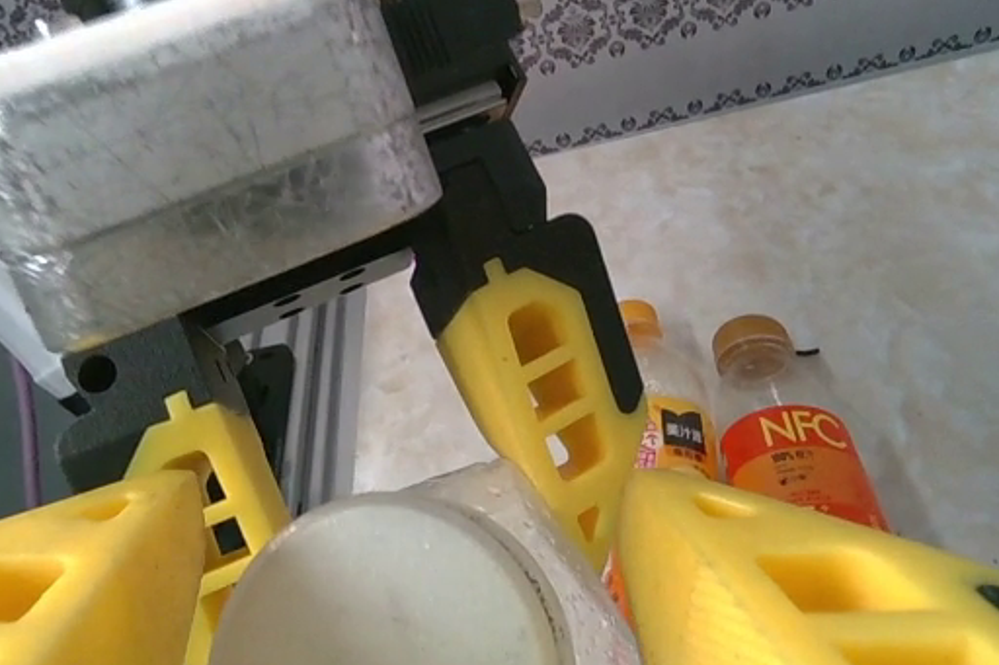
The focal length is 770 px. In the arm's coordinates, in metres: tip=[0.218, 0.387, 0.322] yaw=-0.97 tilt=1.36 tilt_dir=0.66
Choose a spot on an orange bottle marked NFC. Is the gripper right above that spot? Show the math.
Orange bottle marked NFC: at (795, 455)
Spot straight below the gripper: (411, 508)
Gap right in the image ≈ 0.103 m
Gap up in the image ≈ 0.145 m
Image right, in the arm's axes = (cos(yaw), sin(yaw)) = (cos(-0.97), sin(-0.97)) = (0.565, -0.825)
Image up, in the arm's axes = (-sin(yaw), cos(yaw)) = (0.825, 0.565)
Move = gap right * image right + gap up * image up = 0.103 * (0.565, -0.825) + 0.145 * (0.825, 0.565) = (0.178, -0.003) m
Goal = tip + move = (0.218, 0.387) + (0.178, -0.003) = (0.396, 0.384) m
Distance to move = sqrt(0.178^2 + (-0.003)^2) = 0.178 m
Lined up (within 0.02 m)? 0.178 >= 0.02, so no
